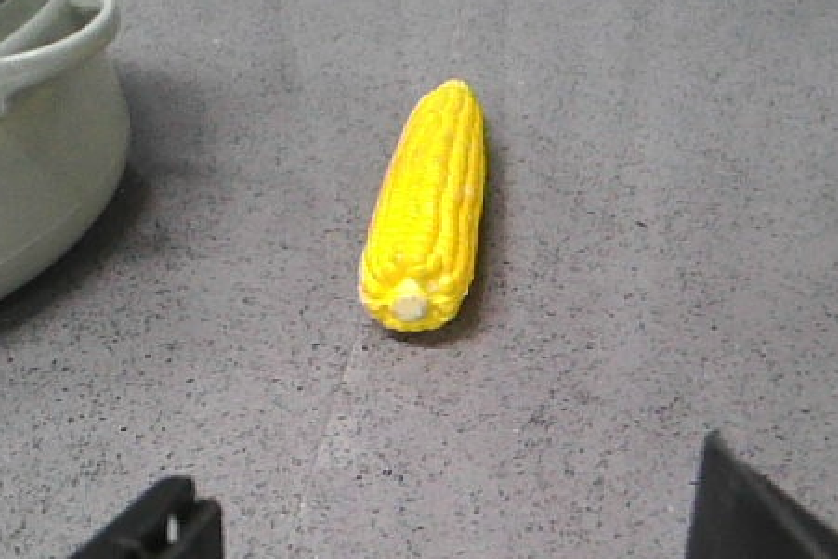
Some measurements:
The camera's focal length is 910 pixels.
Vector, fingertips to the corn, camera axes x right, y down, z forward, cm. (-0.6, -5.4, 26.3)
